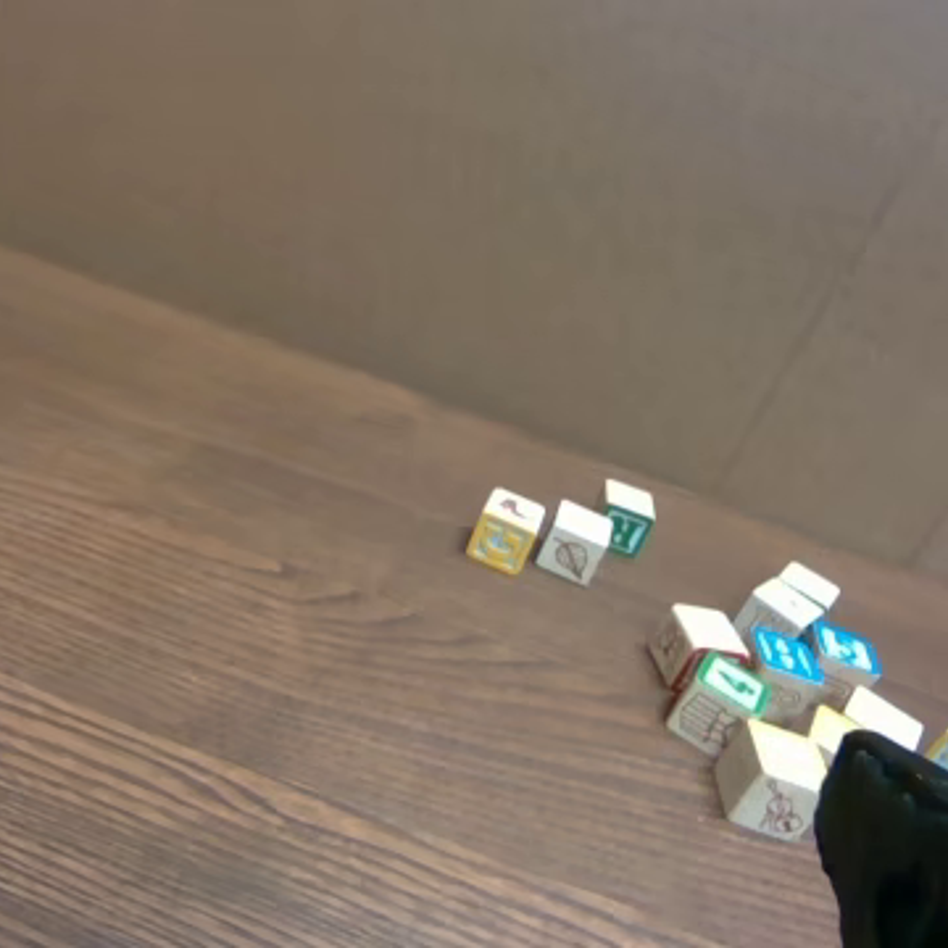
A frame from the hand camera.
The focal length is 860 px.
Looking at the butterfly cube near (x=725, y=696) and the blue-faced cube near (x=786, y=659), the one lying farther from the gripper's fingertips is the blue-faced cube.
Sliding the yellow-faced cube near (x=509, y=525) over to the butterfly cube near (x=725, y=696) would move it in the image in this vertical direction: down.
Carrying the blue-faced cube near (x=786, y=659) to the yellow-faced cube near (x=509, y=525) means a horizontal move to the left in the frame.
